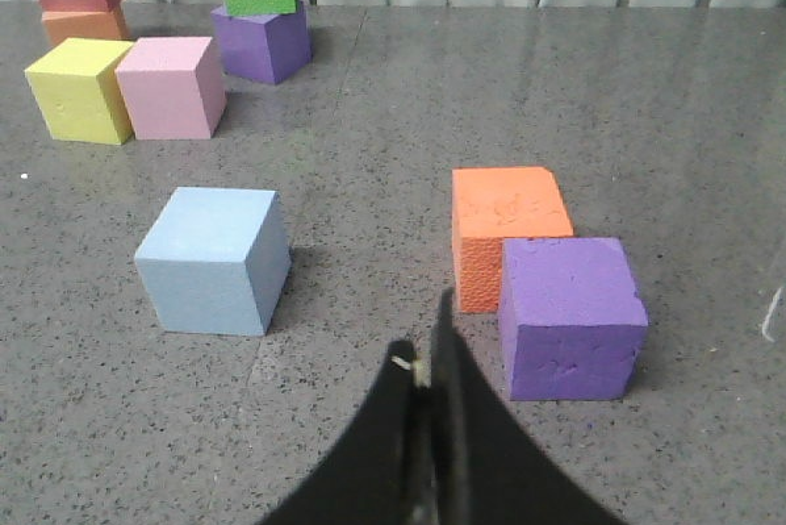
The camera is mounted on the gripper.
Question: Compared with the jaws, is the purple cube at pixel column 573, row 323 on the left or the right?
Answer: right

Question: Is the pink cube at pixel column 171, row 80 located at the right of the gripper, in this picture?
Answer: Nope

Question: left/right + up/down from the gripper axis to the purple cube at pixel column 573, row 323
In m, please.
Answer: right by 0.067 / down by 0.080

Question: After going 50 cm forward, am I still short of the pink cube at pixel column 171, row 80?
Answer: Nope

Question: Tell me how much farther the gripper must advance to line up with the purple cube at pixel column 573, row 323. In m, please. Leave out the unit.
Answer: 0.160

